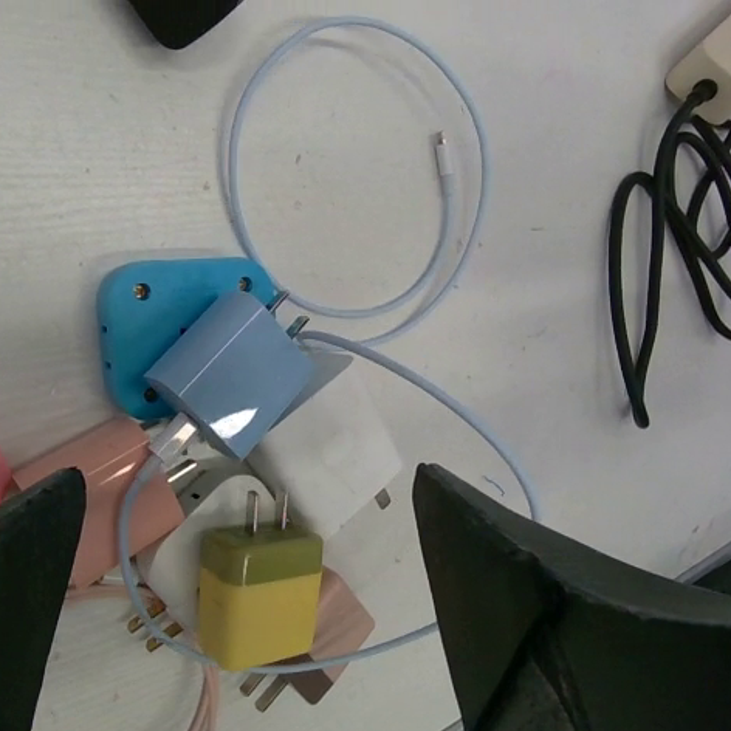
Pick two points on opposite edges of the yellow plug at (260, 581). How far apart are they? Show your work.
Real span ≈ 4.4 cm
Edge pixels: (199, 579), (319, 583)
Span in pixels = √((319 − 199)² + (583 − 579)²) = 120 px
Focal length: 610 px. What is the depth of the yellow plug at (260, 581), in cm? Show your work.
Depth = focal length × real span / span in pixels = 610 × 4.4 / 120 = 22.4 cm
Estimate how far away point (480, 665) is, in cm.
10.4
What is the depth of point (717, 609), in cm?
6.4
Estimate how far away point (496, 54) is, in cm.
30.2
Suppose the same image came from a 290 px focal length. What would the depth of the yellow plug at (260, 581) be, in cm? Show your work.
Depth = focal length × real span / span in pixels = 290 × 4.4 / 120 = 10.6 cm
